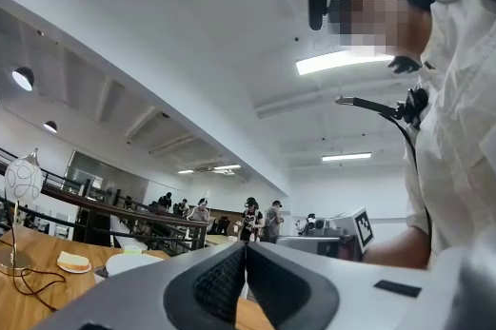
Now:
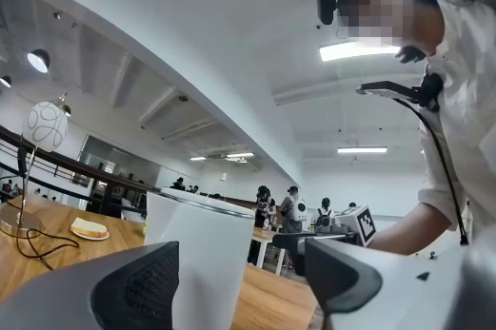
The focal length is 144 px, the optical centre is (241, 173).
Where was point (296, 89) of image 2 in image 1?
[277, 102]
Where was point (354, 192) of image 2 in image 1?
[342, 198]
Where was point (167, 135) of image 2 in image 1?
[153, 149]
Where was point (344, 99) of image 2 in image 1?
[325, 109]
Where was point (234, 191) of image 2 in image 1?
[223, 202]
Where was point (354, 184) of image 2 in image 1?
[341, 190]
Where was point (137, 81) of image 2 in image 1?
[122, 96]
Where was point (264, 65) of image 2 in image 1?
[245, 79]
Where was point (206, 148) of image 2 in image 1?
[193, 161]
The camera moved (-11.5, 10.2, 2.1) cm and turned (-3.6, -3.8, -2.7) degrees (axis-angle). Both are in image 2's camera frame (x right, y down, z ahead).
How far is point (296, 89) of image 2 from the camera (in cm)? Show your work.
Match in image 1: (277, 102)
Lens distortion: too large to triangulate
Depth by eye ~ 261.8 cm
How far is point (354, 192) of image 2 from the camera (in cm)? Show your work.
Match in image 1: (342, 198)
Lens distortion: too large to triangulate
Depth by eye ~ 383.9 cm
